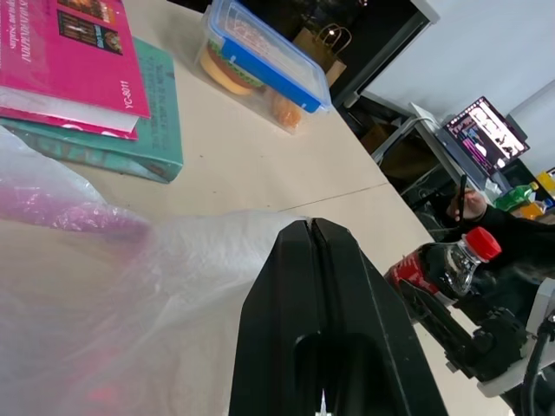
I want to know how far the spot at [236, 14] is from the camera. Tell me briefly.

It's roughly 466 millimeters from the lens.

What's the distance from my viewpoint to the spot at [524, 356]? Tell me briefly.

Its depth is about 232 millimeters.

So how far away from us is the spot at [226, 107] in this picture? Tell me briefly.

The camera is 461 millimeters from the spot at [226, 107].

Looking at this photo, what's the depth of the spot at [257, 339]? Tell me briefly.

Its depth is about 60 millimeters.

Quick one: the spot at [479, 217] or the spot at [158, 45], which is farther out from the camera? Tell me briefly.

The spot at [479, 217], by depth.

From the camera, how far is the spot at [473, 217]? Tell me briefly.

Somewhere near 987 millimeters.

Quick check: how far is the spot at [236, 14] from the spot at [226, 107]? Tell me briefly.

Looks like 131 millimeters.

